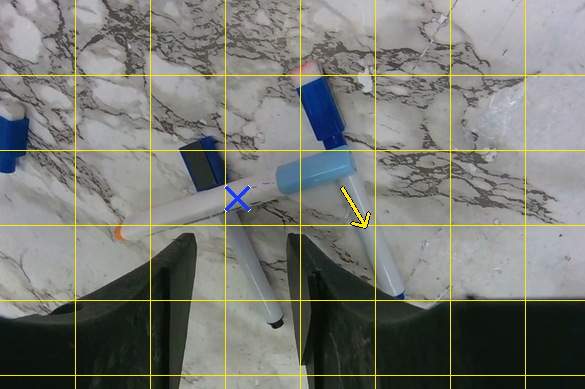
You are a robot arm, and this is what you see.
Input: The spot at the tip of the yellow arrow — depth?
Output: 15.1 cm
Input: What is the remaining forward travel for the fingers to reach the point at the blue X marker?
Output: 1.4 cm
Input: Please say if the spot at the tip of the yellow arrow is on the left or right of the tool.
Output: Right
